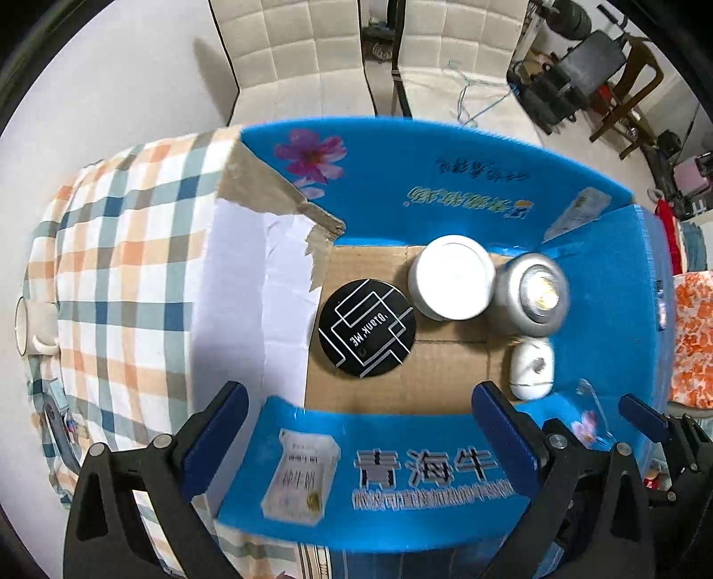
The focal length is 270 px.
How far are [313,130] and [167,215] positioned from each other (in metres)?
0.214

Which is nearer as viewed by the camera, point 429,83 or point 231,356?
point 231,356

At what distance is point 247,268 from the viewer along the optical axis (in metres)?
0.166

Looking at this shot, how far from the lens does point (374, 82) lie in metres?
0.640

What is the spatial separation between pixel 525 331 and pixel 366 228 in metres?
0.151

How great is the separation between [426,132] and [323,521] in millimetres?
242

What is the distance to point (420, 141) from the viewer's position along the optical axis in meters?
0.143

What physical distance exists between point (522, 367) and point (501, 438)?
0.503ft

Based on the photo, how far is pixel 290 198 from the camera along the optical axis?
0.609 ft

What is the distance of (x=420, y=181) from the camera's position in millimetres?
172

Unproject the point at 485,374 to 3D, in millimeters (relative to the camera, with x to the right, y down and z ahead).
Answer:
(116, 65, 223)

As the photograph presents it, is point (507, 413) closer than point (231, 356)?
Yes

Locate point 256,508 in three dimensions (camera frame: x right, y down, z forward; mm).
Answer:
(-64, 129, 127)

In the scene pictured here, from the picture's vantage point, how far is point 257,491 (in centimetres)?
13.9

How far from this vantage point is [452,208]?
193 mm

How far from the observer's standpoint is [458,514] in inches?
5.01

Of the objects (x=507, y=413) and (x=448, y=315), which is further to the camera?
(x=448, y=315)

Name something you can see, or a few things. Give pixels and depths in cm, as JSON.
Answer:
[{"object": "silver jar", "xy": [533, 294], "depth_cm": 17.4}, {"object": "blue carton", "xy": [445, 187], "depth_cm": 17.4}, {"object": "white-lidded jar", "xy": [452, 277], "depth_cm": 19.6}, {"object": "black round tin", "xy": [367, 328], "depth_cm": 19.9}, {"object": "small white bottle", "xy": [531, 369], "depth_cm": 19.9}]
